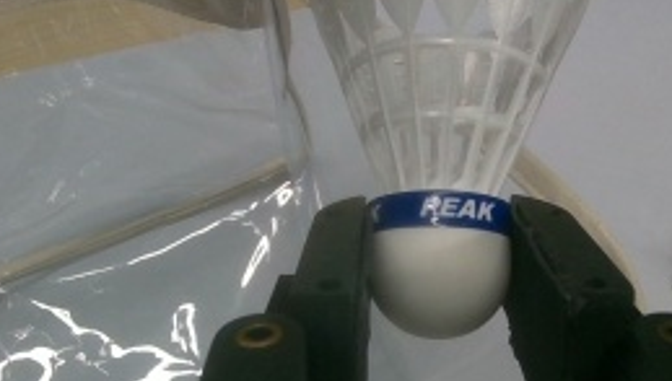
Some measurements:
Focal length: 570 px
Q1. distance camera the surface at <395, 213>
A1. 93 millimetres.

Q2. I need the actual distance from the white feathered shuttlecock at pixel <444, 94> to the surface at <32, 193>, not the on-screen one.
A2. 323 millimetres.

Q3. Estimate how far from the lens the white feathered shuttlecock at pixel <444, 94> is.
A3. 91 millimetres.

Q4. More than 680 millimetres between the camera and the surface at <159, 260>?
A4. No.

